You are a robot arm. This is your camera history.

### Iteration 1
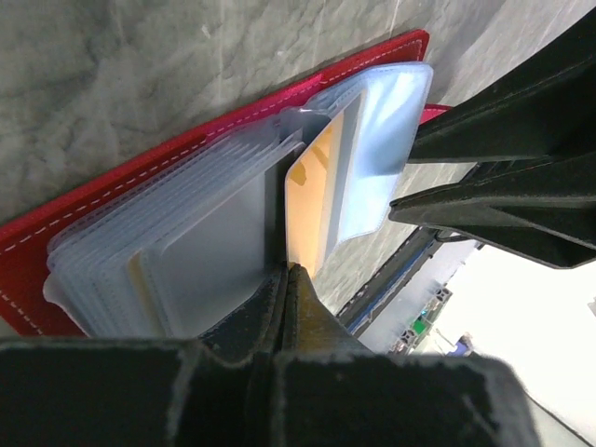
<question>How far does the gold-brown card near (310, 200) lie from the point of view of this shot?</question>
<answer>14.2 cm.</answer>
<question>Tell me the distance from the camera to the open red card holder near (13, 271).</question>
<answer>8.6 cm.</answer>
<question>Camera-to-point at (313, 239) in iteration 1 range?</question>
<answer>16.1 cm.</answer>
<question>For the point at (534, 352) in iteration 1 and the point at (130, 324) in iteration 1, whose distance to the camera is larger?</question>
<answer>The point at (534, 352) in iteration 1.</answer>

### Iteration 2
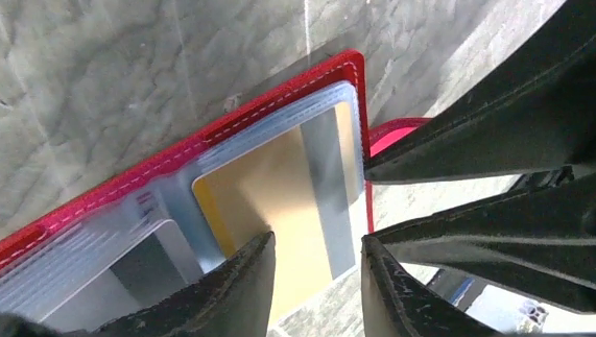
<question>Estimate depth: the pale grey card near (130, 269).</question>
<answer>11.2 cm.</answer>
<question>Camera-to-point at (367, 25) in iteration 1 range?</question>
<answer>12.9 cm.</answer>

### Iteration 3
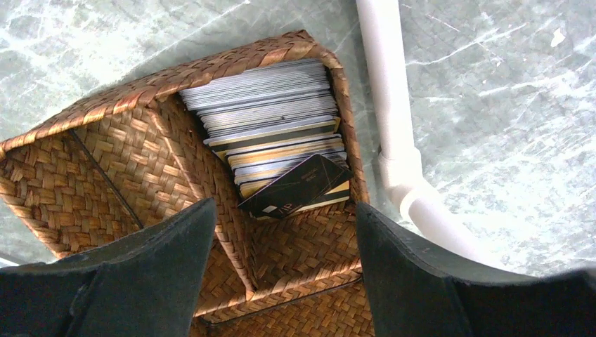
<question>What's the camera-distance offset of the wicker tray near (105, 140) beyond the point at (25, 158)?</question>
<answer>5.2 cm.</answer>
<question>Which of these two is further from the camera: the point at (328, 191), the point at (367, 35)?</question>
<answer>The point at (328, 191).</answer>

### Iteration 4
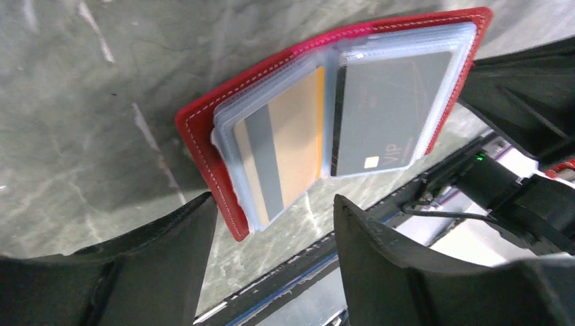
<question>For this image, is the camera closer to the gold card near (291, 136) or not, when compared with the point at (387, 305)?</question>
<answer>No.</answer>
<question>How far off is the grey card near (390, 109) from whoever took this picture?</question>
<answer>15.6 cm.</answer>
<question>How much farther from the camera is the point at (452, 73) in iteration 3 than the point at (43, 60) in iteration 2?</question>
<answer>14.6 cm.</answer>
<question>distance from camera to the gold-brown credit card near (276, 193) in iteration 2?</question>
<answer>14.5 cm.</answer>
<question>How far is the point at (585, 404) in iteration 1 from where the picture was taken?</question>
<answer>197.5 cm.</answer>
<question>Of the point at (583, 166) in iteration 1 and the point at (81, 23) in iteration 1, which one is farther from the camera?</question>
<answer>The point at (583, 166) in iteration 1.</answer>
